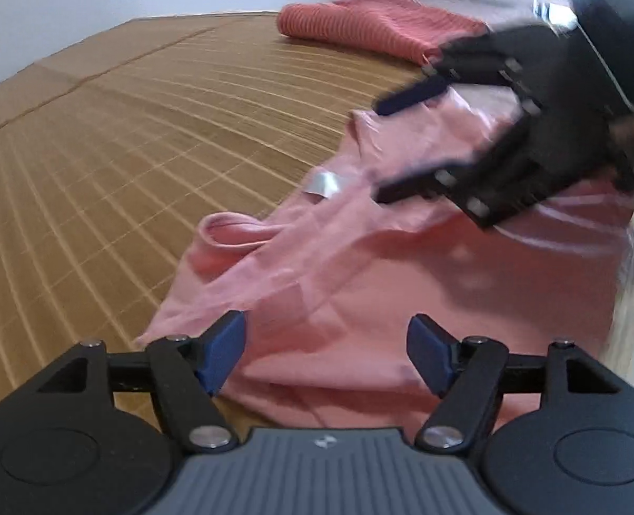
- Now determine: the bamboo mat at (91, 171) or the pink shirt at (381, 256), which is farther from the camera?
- The bamboo mat is more distant.
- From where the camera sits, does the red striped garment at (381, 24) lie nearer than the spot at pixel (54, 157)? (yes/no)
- no
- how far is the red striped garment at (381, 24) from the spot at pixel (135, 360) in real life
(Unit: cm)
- Around 55.8 cm.
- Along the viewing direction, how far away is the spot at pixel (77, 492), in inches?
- 1.7 in.
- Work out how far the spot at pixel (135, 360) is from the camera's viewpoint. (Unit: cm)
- 9.2 cm, roughly.
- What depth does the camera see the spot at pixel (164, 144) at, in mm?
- Roughly 390 mm.
